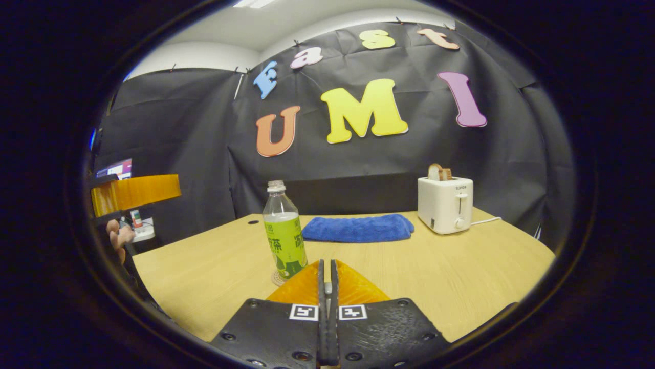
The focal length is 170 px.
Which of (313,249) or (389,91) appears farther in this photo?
(389,91)

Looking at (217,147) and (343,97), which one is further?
(217,147)

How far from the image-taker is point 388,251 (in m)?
0.39

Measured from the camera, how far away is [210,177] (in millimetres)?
831

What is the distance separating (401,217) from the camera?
56.7 cm

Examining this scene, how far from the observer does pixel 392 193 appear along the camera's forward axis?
69.2 centimetres

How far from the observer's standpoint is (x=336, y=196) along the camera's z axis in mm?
792

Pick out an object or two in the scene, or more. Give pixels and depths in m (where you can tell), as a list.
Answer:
- white toaster (445, 204): 0.382 m
- orange block (136, 192)
- folded blue towel (358, 228): 0.541 m

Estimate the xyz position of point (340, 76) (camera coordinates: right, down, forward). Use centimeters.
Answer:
(7.4, -70.3, 63.1)

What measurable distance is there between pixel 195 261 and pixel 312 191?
623mm

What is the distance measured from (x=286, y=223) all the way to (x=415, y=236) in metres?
0.39

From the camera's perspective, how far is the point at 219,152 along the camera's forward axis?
85.8 cm

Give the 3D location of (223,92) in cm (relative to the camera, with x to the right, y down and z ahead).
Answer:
(-66.9, -80.5, 74.3)

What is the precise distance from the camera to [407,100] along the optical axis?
1.746 feet

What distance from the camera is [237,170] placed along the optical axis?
0.96 meters

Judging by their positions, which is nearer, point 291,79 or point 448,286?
point 448,286

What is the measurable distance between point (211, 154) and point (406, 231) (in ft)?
3.52

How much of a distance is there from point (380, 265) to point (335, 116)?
71.0cm
